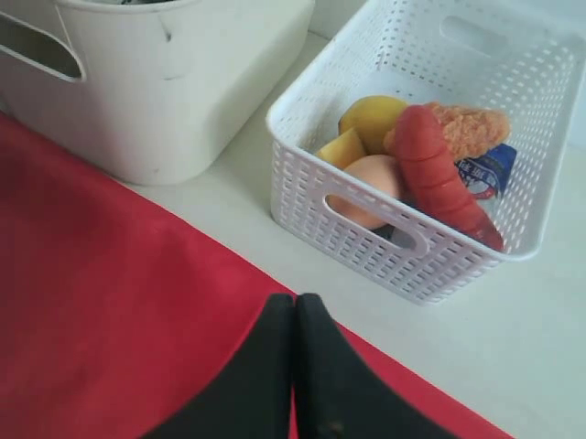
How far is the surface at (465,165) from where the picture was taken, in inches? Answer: 11.3 in.
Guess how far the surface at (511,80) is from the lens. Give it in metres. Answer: 0.359 m.
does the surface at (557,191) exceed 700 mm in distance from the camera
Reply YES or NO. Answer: NO.
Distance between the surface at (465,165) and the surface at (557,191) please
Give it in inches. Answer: 4.6 in.
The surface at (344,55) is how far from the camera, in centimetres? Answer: 30.3 cm.
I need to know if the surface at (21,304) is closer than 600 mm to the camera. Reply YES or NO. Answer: YES.
